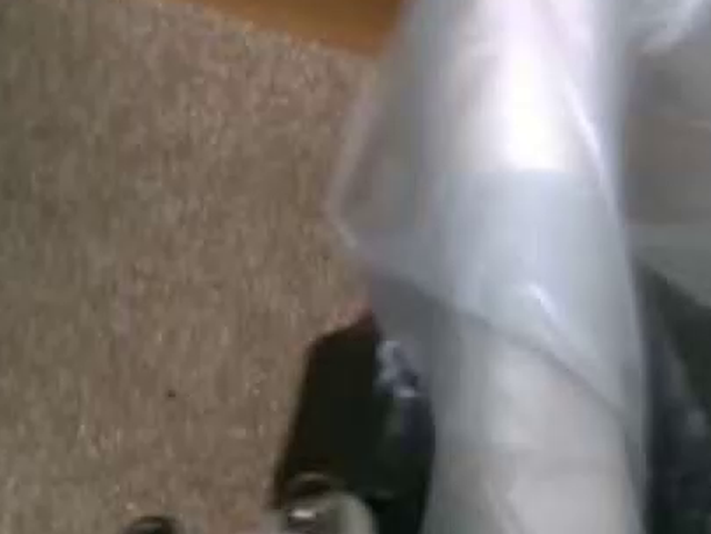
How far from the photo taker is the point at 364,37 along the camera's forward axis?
48.5 cm

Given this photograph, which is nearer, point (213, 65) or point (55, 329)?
point (55, 329)

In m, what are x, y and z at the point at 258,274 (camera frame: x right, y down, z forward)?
(-0.045, 0.003, 0.428)

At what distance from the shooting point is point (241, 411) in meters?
0.397

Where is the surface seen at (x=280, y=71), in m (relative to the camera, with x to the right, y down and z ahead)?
(-0.040, -0.081, 0.481)

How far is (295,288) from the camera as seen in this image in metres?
0.428

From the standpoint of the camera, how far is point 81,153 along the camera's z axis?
0.436 m

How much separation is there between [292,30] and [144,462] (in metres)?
0.204

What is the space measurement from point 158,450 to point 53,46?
17.7 centimetres

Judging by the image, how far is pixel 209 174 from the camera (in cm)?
44.7

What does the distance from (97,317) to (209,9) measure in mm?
155

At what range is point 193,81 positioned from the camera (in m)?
0.468

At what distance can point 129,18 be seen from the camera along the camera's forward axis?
475 millimetres

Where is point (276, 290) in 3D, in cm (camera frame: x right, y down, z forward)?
(-3.7, 0.9, 42.6)

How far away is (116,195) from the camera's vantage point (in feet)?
1.410

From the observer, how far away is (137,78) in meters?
0.461

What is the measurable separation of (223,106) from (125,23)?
0.064 metres

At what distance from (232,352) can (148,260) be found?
0.053 m

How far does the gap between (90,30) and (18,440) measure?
0.174m
